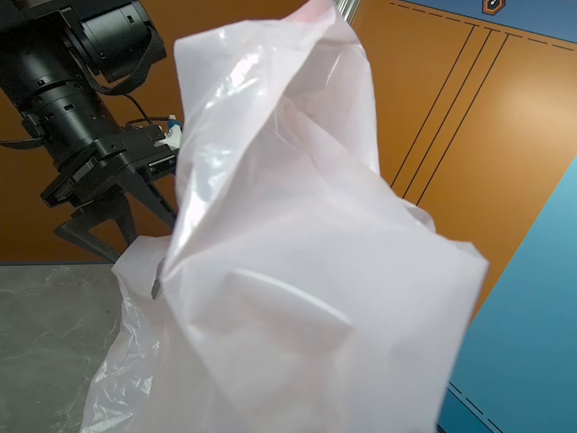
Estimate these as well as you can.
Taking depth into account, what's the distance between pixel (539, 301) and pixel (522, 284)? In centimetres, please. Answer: 3.6 centimeters
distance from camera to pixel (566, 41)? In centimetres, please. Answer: 50.8 centimeters
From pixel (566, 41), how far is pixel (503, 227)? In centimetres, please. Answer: 32.5 centimeters
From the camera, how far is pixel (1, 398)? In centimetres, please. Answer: 47.7 centimeters
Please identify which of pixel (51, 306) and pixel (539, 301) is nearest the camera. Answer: pixel (539, 301)
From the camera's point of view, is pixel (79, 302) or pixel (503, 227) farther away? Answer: pixel (79, 302)
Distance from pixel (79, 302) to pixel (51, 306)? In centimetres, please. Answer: 3.8 centimeters
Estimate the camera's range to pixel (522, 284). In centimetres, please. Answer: 53.7 centimeters
